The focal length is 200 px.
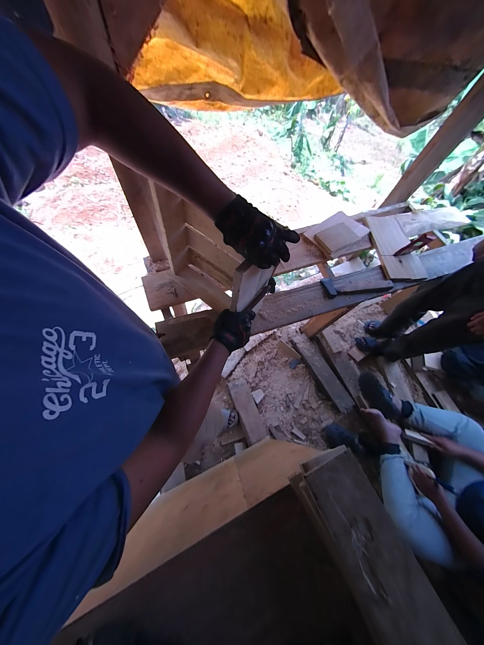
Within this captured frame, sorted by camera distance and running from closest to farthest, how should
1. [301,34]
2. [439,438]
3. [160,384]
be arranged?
[160,384]
[301,34]
[439,438]

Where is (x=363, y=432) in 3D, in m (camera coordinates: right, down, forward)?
(0.744, 0.671, 1.255)

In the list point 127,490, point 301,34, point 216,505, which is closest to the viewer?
point 127,490

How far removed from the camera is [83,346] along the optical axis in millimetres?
249

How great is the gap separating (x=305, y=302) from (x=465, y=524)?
128.6cm

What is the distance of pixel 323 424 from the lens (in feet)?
4.363

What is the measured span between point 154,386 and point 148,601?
299 millimetres

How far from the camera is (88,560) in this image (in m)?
0.201

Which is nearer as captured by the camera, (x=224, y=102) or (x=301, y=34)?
(x=301, y=34)

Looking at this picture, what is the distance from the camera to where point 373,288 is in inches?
37.03

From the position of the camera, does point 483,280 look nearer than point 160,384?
No

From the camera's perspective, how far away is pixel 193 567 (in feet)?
1.082

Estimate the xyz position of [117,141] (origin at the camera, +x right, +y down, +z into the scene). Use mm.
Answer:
(-177, -257, 291)

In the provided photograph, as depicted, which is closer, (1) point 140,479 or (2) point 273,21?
(1) point 140,479

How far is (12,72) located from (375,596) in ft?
2.430

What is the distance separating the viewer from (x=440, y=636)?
0.254 m

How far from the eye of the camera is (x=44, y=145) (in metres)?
0.234

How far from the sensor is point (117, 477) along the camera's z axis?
256mm

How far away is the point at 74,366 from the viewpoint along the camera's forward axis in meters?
0.235

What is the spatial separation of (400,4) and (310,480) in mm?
1537

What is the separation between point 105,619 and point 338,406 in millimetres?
1328

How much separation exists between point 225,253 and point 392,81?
41.30 inches

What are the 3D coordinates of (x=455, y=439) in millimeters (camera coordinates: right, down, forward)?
(1215, 668, 1166)
